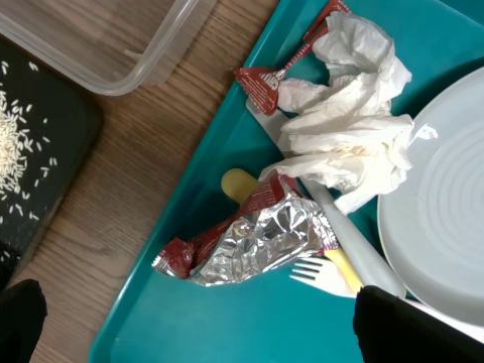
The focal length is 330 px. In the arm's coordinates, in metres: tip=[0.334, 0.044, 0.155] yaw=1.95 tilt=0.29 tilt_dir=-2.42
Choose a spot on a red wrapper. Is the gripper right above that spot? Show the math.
Red wrapper: at (258, 80)
Going straight down, the gripper lands at: (220, 188)
Error right in the picture ≈ 0.024 m
Error up in the picture ≈ 0.077 m
Picture right, in the arm's axes = (cos(yaw), sin(yaw)) = (cos(1.95), sin(1.95)) = (-0.370, 0.929)
Picture up, in the arm's axes = (-sin(yaw), cos(yaw)) = (-0.929, -0.370)
Move = error right * picture right + error up * picture up = 0.024 * (-0.370, 0.929) + 0.077 * (-0.929, -0.370) = (-0.080, -0.006) m
Goal = tip + move = (0.334, 0.044) + (-0.080, -0.006) = (0.254, 0.038) m
Distance to move = sqrt((-0.080)^2 + (-0.006)^2) = 0.080 m
Lined up (within 0.02 m)? 0.080 >= 0.02, so no
